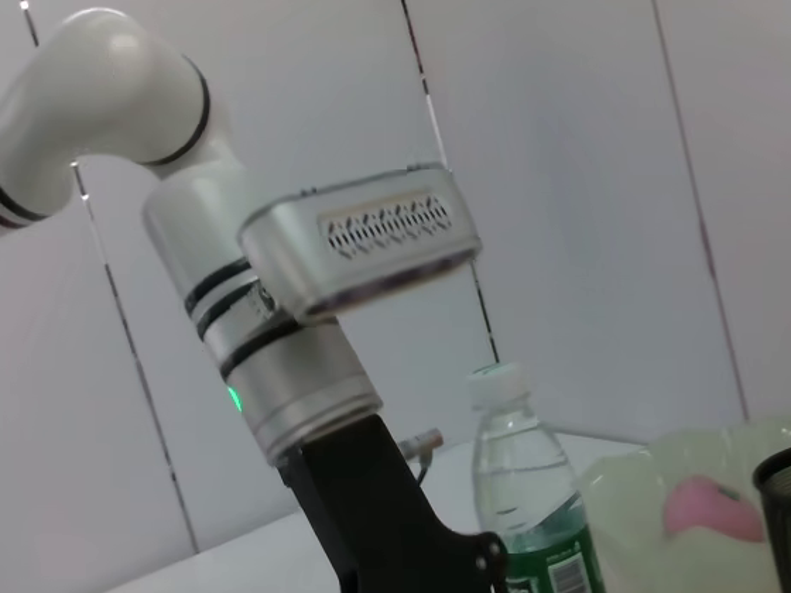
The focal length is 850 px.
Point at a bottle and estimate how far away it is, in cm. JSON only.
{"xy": [528, 500], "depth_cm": 46.6}
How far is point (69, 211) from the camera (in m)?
0.888
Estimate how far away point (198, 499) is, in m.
0.948
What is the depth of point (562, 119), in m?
0.841
